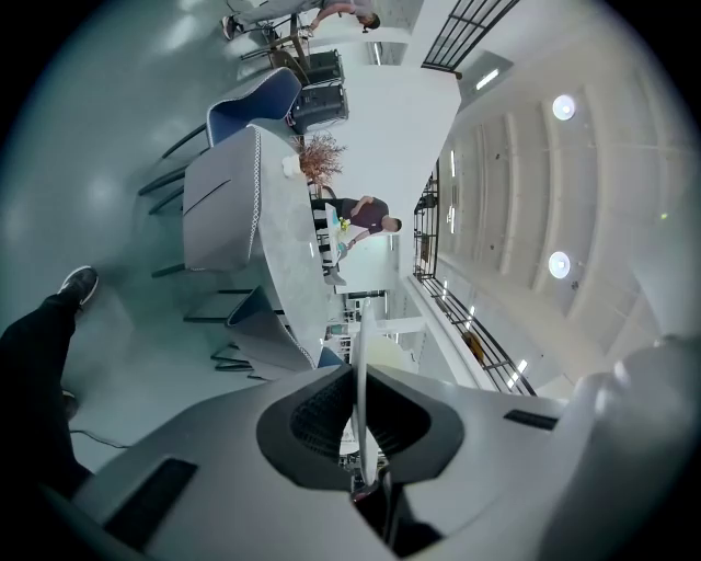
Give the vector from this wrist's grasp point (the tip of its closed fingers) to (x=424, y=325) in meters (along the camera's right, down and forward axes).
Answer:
(1.588, 0.916, 3.364)

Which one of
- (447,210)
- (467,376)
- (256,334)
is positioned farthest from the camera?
(447,210)

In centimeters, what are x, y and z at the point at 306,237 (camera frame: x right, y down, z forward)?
(-27.1, -26.4, 91.9)

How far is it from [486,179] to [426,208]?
2.959 meters

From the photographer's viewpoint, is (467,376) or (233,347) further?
(467,376)

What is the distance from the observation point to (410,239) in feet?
16.794

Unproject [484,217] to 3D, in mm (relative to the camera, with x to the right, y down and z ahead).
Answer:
(5205, -2590, 5287)

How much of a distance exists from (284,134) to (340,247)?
81.11 inches

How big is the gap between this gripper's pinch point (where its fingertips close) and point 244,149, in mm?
494

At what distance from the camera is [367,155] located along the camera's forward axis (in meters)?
2.877

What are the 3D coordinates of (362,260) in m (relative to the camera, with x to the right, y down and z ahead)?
(0.351, -0.888, 6.452)

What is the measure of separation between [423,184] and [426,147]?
83.0 centimetres

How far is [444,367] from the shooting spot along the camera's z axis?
2.595 m

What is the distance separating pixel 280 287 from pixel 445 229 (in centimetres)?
874.4

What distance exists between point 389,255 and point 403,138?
4.163 metres

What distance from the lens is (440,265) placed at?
7.440 metres

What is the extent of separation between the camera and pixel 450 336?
9.203 ft

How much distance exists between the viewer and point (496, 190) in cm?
438.2

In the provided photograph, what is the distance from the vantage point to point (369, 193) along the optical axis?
3245mm

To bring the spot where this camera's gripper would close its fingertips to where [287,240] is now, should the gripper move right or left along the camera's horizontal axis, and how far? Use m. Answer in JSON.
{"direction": "left", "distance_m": 0.288}

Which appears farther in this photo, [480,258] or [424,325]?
[480,258]

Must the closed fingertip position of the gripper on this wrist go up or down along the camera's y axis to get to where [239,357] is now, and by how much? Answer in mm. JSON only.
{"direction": "down", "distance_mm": 561}

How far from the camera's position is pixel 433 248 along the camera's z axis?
5.707 m

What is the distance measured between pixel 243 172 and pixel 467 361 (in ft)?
10.662

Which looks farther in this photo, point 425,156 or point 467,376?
point 425,156

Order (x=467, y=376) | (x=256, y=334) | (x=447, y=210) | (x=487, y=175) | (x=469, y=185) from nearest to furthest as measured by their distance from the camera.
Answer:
(x=256, y=334)
(x=467, y=376)
(x=487, y=175)
(x=469, y=185)
(x=447, y=210)

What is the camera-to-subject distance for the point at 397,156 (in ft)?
9.468
